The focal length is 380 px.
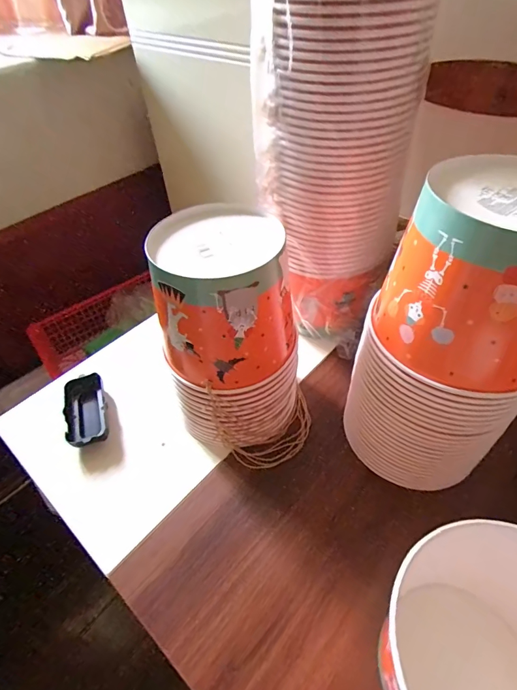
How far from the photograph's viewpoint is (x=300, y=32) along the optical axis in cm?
33.5

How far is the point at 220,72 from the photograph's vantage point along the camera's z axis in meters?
1.041

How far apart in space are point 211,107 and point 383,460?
1.057 meters

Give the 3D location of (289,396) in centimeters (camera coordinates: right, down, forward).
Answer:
(3.9, 6.5, 48.0)

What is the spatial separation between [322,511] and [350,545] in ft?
0.141

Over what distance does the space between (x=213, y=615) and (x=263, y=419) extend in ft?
0.661

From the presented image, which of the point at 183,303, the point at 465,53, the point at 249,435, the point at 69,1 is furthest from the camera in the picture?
the point at 69,1

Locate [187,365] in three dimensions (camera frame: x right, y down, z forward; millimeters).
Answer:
(-73, 21, 399)

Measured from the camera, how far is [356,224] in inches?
17.73

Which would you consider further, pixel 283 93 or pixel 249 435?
pixel 249 435

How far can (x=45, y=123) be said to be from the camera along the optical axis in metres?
0.877

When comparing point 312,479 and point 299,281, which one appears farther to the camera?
point 299,281

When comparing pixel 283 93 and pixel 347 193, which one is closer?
pixel 283 93

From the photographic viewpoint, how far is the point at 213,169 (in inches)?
45.98

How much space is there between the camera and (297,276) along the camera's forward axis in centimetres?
51.8

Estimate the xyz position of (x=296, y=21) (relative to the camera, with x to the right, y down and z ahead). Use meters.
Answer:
(0.032, -0.277, 0.330)

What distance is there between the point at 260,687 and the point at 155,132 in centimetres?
111.2

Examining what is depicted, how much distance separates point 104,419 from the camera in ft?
1.725

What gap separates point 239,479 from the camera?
46.6 centimetres

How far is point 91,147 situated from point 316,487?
1.123 metres

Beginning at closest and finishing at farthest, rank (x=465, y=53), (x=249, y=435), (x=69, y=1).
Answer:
(x=249, y=435)
(x=465, y=53)
(x=69, y=1)

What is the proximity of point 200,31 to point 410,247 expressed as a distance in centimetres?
100.0

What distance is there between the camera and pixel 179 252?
360mm
